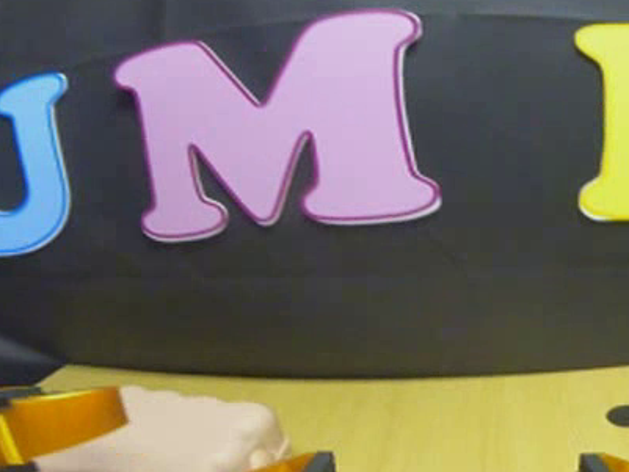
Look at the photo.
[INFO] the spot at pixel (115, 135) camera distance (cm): 61.5
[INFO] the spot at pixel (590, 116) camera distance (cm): 48.3
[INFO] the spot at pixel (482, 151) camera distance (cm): 52.3
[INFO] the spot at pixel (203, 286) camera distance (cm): 65.5
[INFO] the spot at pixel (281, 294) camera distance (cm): 63.5
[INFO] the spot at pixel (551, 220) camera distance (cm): 52.6
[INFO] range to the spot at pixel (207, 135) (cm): 58.6
